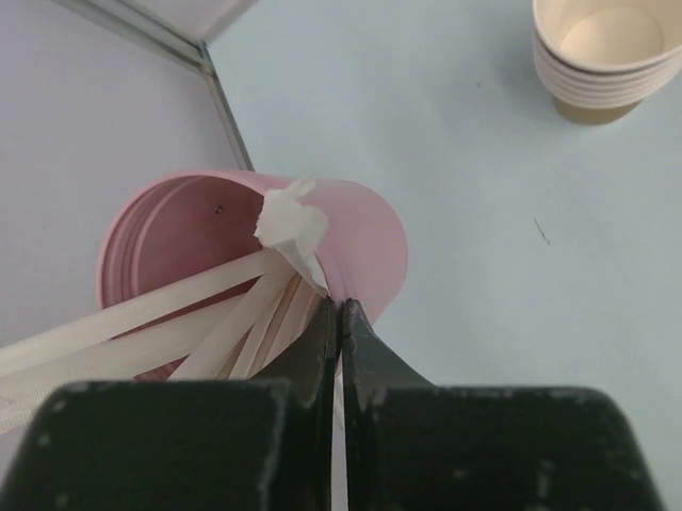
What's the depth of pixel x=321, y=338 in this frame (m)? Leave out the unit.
0.103
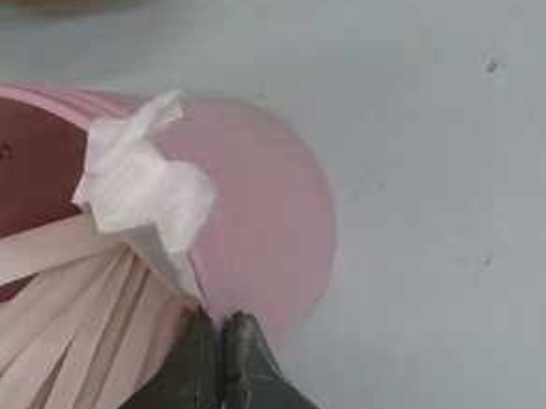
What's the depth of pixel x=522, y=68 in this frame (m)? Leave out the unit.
0.263
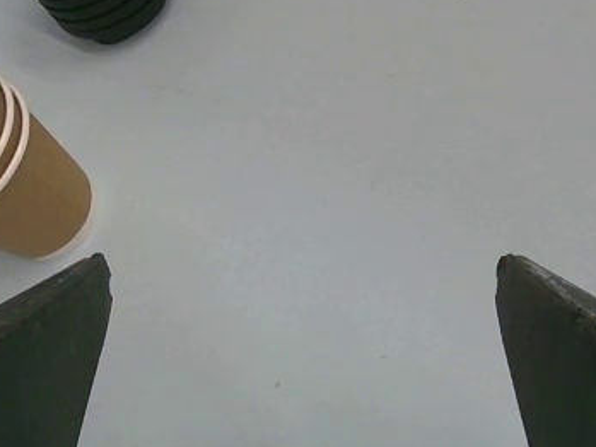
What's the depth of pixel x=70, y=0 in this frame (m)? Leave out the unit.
0.418
